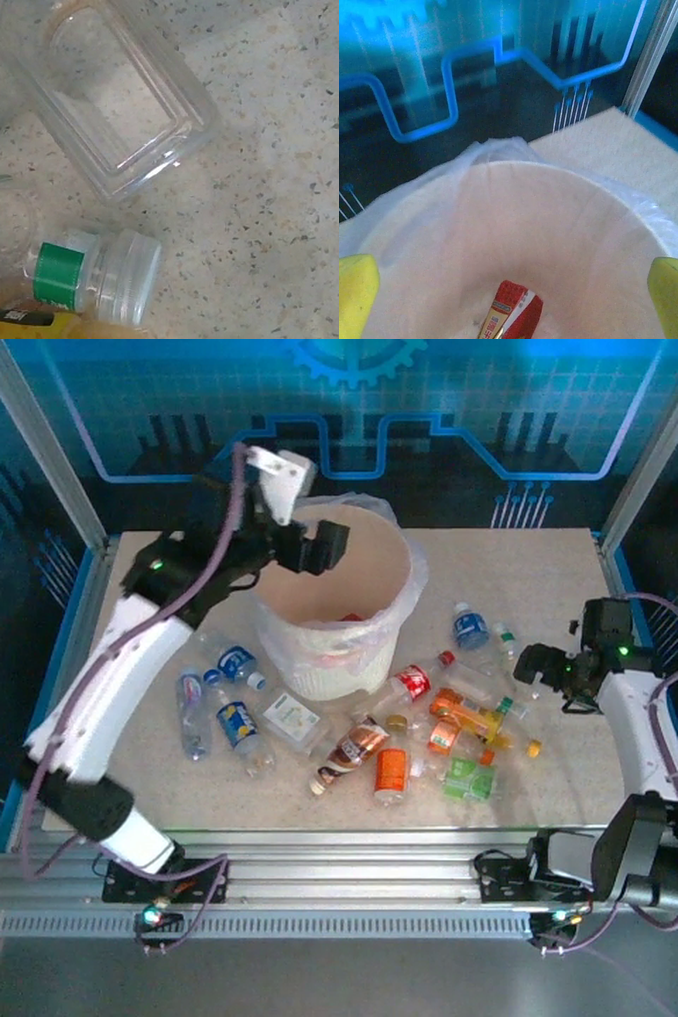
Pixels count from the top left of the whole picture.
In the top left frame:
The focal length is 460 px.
**What depth would a depth sensor at the camera report for the point at (x=264, y=173) in m?**
Maybe 0.218 m.

**Measure how much further back the point at (x=319, y=29) is relative to the point at (x=160, y=94). Answer in m.**
Something like 0.046 m.

**distance from camera to the point at (x=259, y=264) in m?**
Close to 0.219 m.

**I'd like the distance from the camera to the point at (x=146, y=225). Answer in m.**
Depth: 0.226 m.

**Guess how far the point at (x=81, y=129) is from the lens. Answer in m.**
I'd estimate 0.171 m.

**distance from camera to the point at (x=73, y=334) in m?**
The camera is 0.190 m from the point at (x=73, y=334).

**Report the point-to-point distance between the point at (x=259, y=264) and the point at (x=73, y=334). Answer in m.**
Straight line: 0.092 m.

